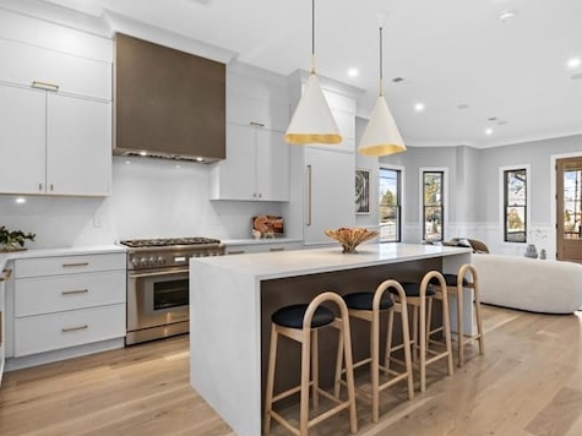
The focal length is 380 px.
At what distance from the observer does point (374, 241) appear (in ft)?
21.4

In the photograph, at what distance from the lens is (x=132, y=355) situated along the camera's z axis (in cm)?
337

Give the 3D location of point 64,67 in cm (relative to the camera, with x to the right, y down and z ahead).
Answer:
(-191, -128, 343)

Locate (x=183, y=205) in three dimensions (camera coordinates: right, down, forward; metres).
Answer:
(-1.18, -0.15, 4.39)

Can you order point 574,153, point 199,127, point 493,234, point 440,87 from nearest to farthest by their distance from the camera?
point 199,127
point 440,87
point 574,153
point 493,234

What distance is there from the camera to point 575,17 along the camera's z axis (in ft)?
9.81

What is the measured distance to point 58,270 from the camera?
3.23 m

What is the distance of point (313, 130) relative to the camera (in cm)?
263

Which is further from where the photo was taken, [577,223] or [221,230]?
[577,223]

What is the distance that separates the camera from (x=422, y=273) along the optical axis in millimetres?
3309

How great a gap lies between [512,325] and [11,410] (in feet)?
13.8

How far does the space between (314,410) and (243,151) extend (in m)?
2.96

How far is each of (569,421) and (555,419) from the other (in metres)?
0.07

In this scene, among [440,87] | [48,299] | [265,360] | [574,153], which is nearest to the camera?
[265,360]

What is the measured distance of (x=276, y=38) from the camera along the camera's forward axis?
3.73 metres

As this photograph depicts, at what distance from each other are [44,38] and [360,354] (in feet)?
11.9

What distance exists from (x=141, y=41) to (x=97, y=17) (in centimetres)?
37

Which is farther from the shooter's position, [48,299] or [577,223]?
[577,223]

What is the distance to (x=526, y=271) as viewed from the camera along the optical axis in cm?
420

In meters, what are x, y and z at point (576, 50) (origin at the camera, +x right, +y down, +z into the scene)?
(2.93, -1.72, 3.60)

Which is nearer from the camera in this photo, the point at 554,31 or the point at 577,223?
the point at 554,31

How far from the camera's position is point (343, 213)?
4946mm

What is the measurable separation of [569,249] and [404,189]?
341cm
